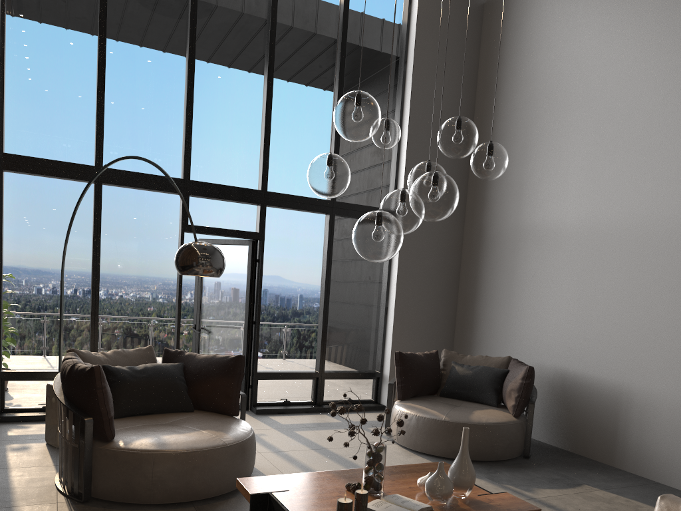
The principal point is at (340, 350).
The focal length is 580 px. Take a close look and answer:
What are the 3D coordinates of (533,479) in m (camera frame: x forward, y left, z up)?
(4.91, -1.63, -1.09)

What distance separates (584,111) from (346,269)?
3066 mm

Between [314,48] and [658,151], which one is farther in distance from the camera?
[314,48]

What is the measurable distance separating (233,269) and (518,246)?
330cm

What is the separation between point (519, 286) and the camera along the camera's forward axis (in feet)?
21.8

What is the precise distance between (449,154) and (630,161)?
3134mm

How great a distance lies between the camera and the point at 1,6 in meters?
5.25

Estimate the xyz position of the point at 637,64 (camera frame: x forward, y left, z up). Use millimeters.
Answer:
(5332, -2720, 2613)

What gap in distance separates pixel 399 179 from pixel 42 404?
4.77 meters

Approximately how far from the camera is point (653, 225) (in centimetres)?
516

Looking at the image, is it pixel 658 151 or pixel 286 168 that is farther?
pixel 286 168

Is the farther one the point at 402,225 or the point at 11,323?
the point at 11,323

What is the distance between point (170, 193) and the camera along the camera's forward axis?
6.14m

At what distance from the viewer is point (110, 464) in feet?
12.1

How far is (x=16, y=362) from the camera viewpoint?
226 inches

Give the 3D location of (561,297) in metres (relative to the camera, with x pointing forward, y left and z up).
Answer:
(6.08, -2.31, 0.56)

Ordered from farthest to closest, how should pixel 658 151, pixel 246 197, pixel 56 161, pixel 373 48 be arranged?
1. pixel 373 48
2. pixel 246 197
3. pixel 56 161
4. pixel 658 151

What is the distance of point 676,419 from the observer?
494 cm

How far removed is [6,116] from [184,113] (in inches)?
65.2

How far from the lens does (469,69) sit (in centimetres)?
730

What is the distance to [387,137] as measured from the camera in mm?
3218

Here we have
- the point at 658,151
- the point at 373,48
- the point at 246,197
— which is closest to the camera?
the point at 658,151

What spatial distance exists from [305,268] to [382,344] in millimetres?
1400
